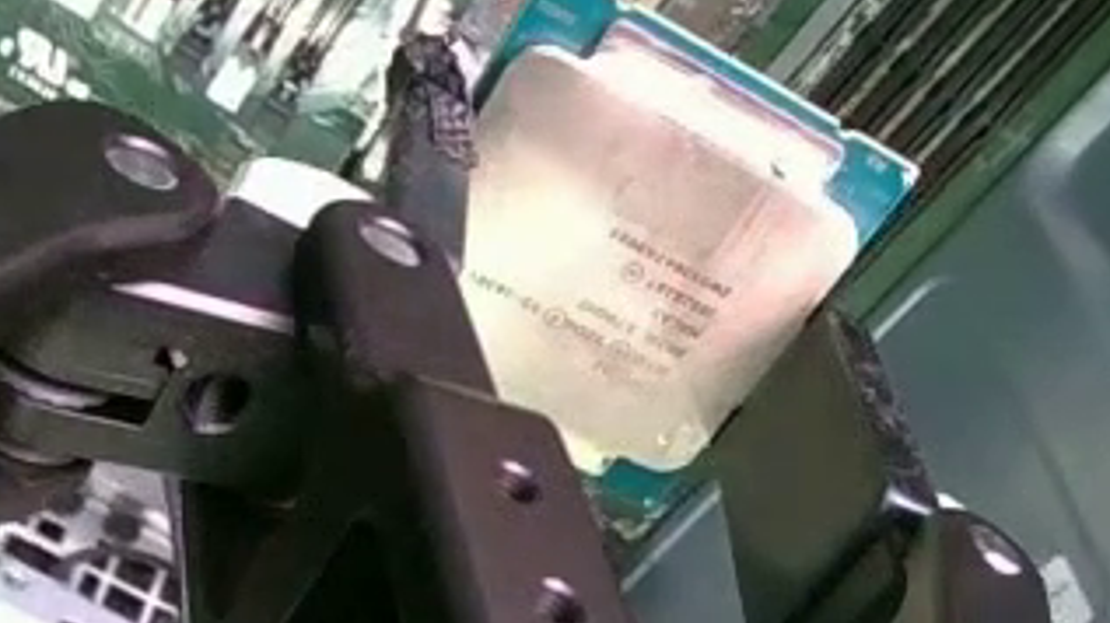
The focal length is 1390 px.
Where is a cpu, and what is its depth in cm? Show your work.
Location: (660, 260)
Endpoints: (477, 152), (794, 339)
Size in the image = sqrt((794 - 477)**2 + (339 - 152)**2) = 368 px
Real size ~ 4.2 cm
Depth = focal length * real size / size in the image = 1390 * 4.2 / 368 = 15.9 cm
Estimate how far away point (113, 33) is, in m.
0.29
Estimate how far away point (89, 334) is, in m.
0.10
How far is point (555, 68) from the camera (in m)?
0.14
